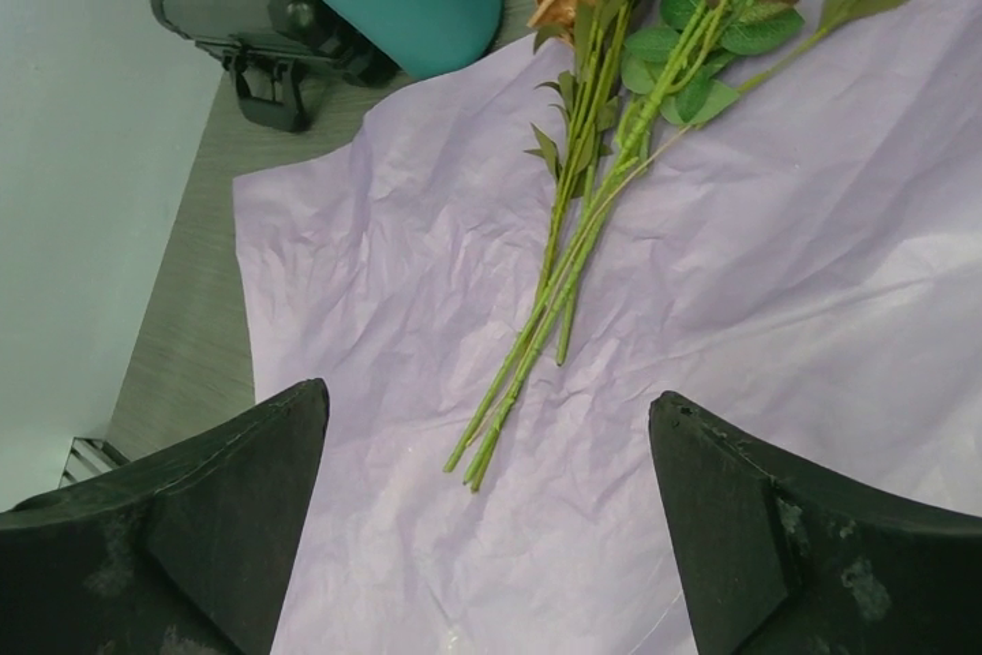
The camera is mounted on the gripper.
The teal vase at (431, 33) doesn't move. Which direction in the frame, up or down, does the crinkled lilac wrapping paper at (828, 279) have to travel to reach it?
up
In the picture, would the crinkled lilac wrapping paper at (828, 279) be moved right or left to get to the teal vase at (431, 33)?
left
To reach the teal vase at (431, 33), which is stationary, would the crinkled lilac wrapping paper at (828, 279) move closer to the camera or farther from the camera?
farther
